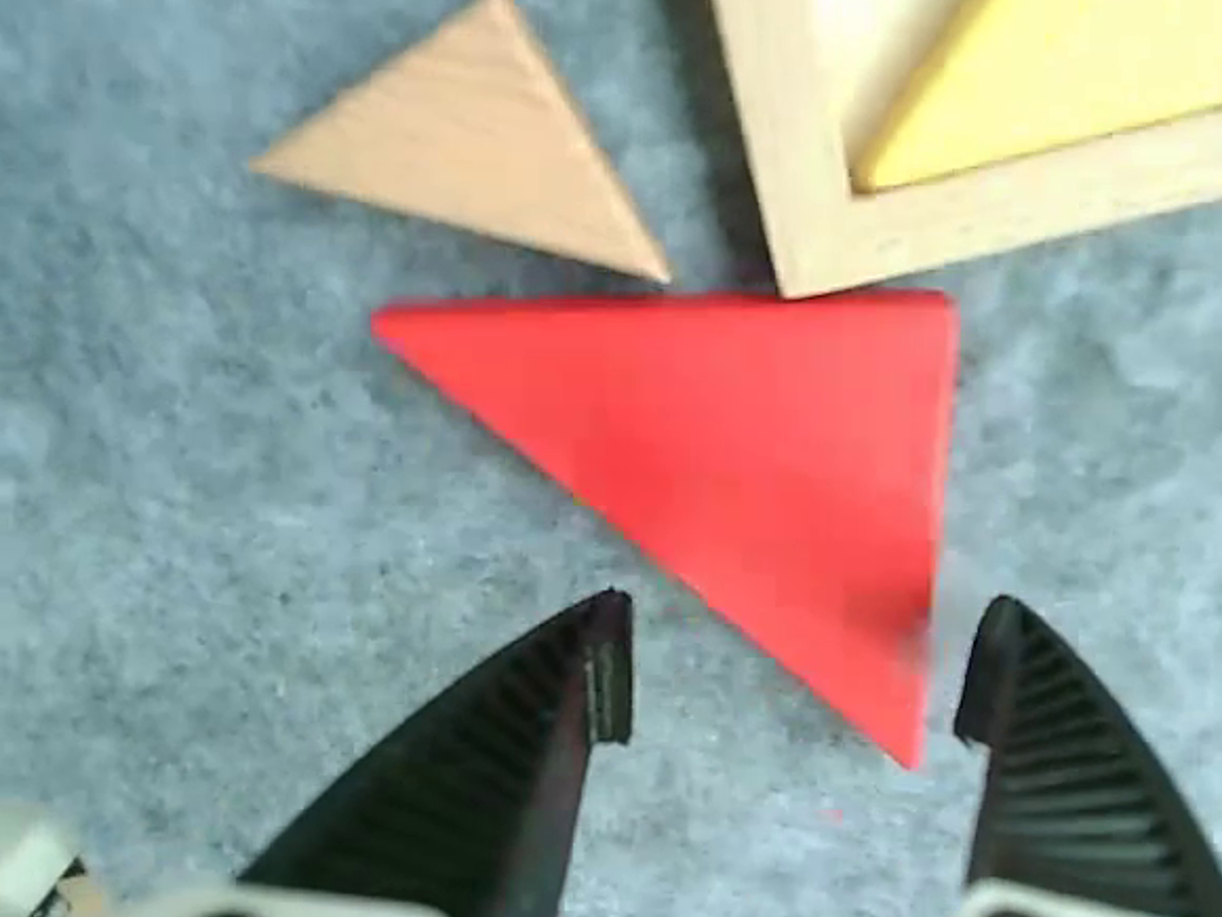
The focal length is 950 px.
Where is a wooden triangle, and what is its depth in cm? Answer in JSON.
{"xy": [475, 144], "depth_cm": 10.2}
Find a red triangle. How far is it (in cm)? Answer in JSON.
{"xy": [738, 441], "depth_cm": 11.7}
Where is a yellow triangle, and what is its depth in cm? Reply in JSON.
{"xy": [1138, 41], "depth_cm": 9.4}
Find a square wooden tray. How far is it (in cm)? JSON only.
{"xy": [1054, 194], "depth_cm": 10.2}
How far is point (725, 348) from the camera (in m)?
0.111
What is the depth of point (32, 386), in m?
0.126
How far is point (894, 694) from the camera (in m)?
0.132
